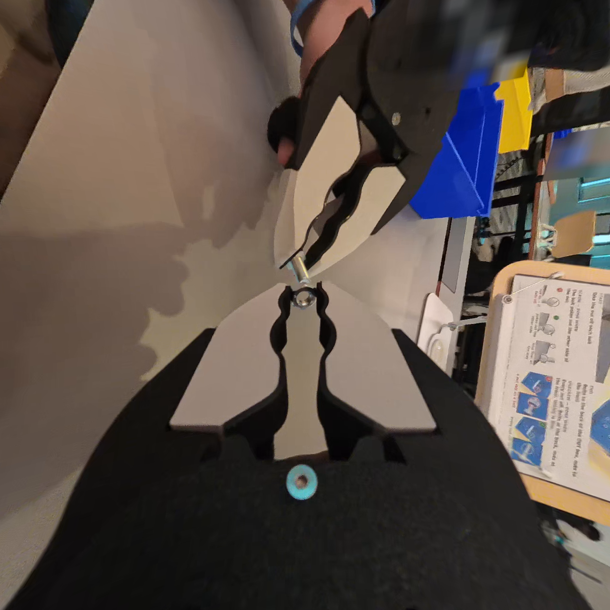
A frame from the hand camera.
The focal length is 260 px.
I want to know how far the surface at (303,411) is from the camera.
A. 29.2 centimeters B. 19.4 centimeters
A.
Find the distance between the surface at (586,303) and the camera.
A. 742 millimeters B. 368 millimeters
B.
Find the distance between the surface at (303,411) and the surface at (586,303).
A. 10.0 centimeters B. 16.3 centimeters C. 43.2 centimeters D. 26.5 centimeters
C.
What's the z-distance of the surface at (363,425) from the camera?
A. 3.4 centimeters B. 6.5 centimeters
B.
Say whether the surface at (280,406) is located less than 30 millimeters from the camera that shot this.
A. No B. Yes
A.
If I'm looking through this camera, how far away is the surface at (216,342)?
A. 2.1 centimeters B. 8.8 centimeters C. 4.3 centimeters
B.
